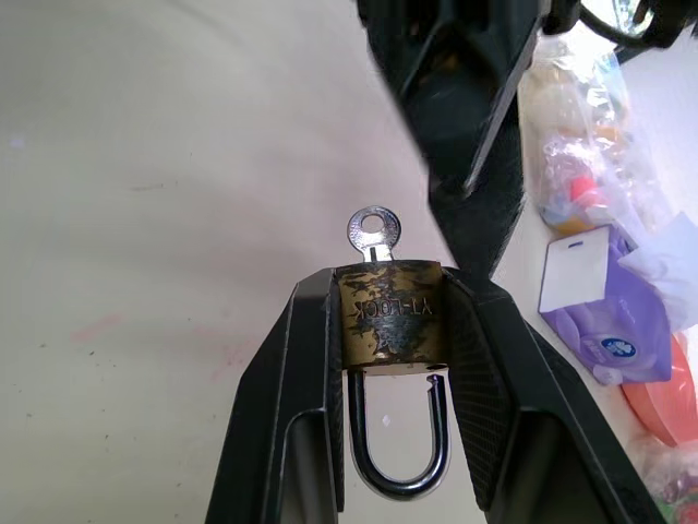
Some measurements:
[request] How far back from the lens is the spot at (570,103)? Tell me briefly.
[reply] 0.447 m or so.
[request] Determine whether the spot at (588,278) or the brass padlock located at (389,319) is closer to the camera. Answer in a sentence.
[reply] That would be the brass padlock located at (389,319).
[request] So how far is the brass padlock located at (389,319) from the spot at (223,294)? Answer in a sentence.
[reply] My estimate is 0.117 m.
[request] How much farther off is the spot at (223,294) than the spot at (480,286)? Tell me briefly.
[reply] Estimated 0.105 m.
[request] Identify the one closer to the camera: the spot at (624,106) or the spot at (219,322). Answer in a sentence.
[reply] I'd say the spot at (219,322).
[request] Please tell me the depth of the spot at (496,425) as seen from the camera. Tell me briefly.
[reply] Somewhere near 0.062 m.
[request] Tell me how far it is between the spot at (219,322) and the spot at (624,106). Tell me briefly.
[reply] Roughly 0.524 m in a straight line.
